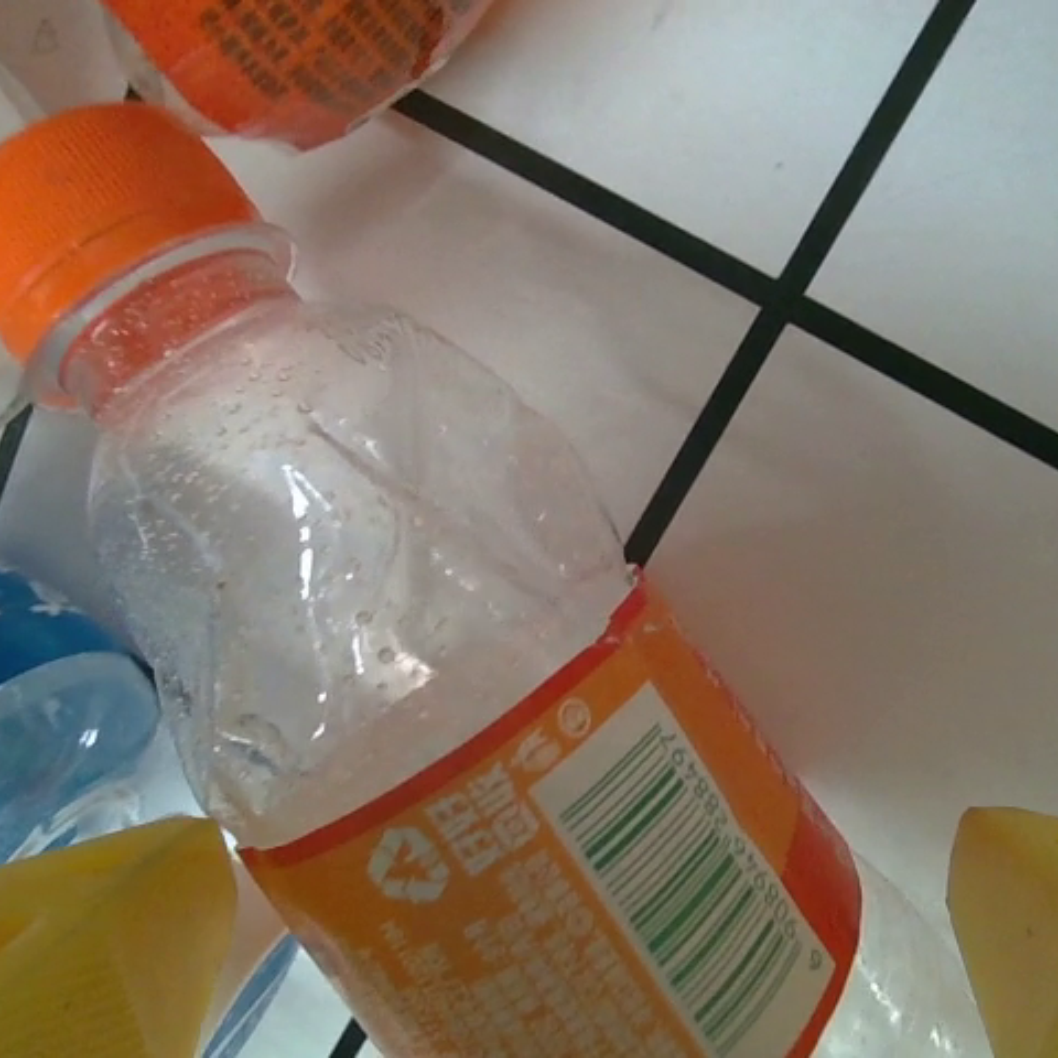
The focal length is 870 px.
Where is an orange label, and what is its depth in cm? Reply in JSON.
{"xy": [607, 880], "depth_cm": 7.1}
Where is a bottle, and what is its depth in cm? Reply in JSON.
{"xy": [514, 816], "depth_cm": 7.1}
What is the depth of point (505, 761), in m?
0.071
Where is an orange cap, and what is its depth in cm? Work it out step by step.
Pixel: (93, 188)
Edges: (37, 125), (125, 270)
Size in pixels = √((125 − 37)² + (270 − 125)²) = 170 px
Physical size ≈ 1.6 cm
Distance from the camera = focal length × physical size ÷ size in pixels = 870 × 1.6 ÷ 170 = 8.2 cm
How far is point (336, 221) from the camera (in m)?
0.125
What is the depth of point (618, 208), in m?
0.116
